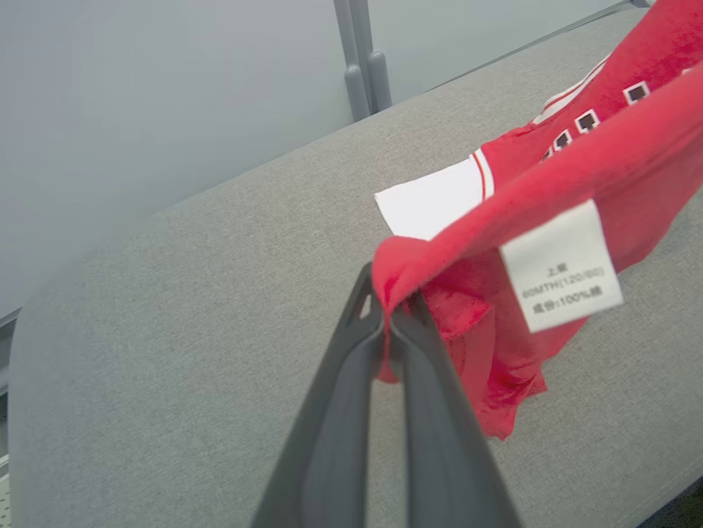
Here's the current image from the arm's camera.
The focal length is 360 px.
The depth of the spot at (107,290) exceeds that of the spot at (383,500) by 5.1in.
The spot at (89,361) lies at roughly 14.3in from the camera.
Comparing the spot at (638,479) and the spot at (244,232), the more distant object is the spot at (244,232).
The real-world distance between the spot at (383,500) and the spot at (644,323) is approximately 10.2in.
Of the spot at (644,323) and the spot at (288,218), the more distant from the viewpoint is the spot at (288,218).
The distance of the spot at (89,361) from the spot at (288,218) is about 9.5in.
